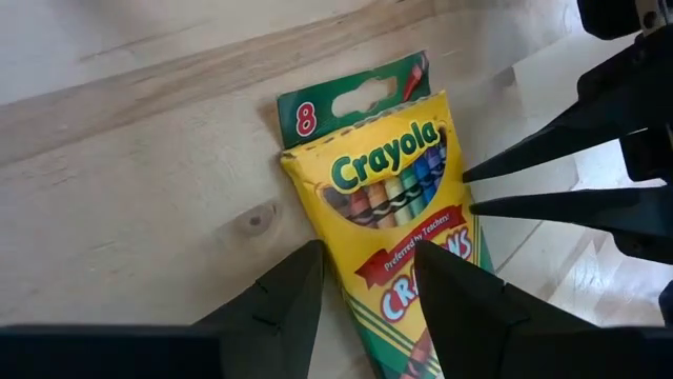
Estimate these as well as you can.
Prompt: Hey, is the hand aimed at the yellow-and-green Crayola crayon box at (x=374, y=173) to within about 1 cm?
A. No
B. Yes
Response: A.

Prompt: Give the depth of the yellow-and-green Crayola crayon box at (x=374, y=173) relative to the camera.
A. 4 cm
B. 11 cm
C. 7 cm
D. 2 cm
Response: B.

